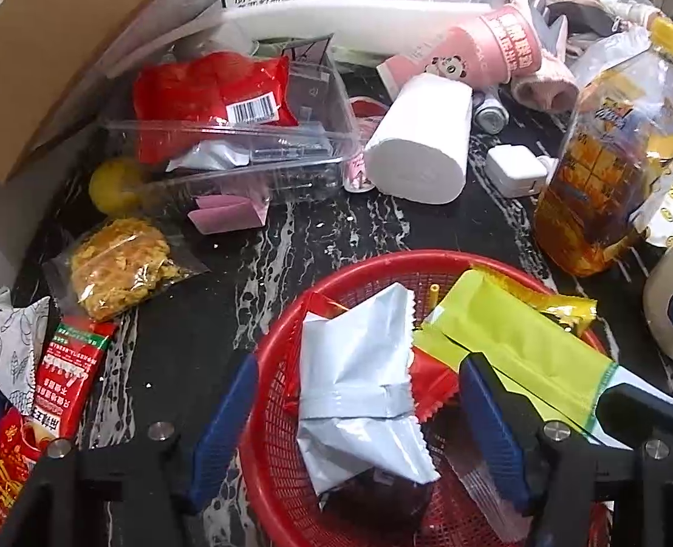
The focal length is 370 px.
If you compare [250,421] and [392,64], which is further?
[392,64]

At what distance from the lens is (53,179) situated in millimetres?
349

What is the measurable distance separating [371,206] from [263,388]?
0.612 ft

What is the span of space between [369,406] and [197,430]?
55 mm

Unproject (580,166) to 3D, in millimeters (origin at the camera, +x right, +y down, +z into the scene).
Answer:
(156, -68, 195)

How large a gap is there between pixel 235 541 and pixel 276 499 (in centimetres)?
6.7

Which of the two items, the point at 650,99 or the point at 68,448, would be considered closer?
the point at 68,448

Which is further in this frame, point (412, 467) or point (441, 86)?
point (441, 86)

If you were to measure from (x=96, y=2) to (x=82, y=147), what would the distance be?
33.0 cm

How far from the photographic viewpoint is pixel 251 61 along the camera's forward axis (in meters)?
0.282

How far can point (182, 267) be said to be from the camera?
0.259 meters

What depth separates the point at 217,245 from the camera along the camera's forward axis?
0.281 meters

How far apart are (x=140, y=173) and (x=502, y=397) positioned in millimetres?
294

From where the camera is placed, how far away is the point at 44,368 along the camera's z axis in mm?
205

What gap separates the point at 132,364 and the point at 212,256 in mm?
102

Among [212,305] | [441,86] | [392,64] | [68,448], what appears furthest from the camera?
[392,64]

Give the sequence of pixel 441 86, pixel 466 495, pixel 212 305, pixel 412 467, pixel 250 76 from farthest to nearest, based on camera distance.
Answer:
pixel 441 86 → pixel 250 76 → pixel 212 305 → pixel 466 495 → pixel 412 467

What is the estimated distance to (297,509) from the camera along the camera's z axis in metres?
0.137

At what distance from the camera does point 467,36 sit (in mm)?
312

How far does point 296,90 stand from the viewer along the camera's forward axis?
29.7 cm

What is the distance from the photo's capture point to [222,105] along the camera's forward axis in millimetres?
275

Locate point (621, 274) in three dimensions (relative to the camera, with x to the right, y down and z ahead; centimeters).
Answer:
(24.0, 0.3, 24.8)

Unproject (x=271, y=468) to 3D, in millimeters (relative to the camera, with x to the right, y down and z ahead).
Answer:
(-28, 83, 143)
